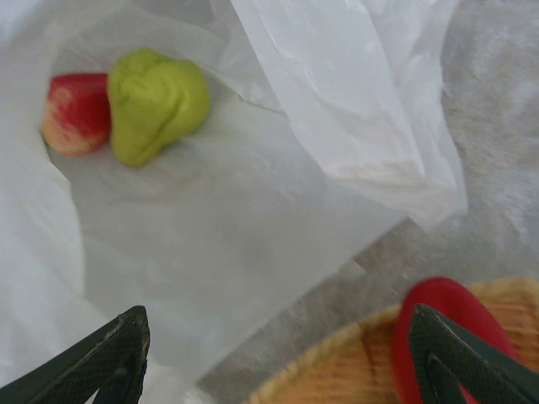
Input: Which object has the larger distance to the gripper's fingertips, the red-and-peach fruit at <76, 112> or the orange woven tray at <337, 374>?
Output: red-and-peach fruit
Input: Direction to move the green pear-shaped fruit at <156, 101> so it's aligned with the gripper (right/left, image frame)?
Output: right
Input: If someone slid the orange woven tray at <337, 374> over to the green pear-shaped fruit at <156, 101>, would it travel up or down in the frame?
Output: up
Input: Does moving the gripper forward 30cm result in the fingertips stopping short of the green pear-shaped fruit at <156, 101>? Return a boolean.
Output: False
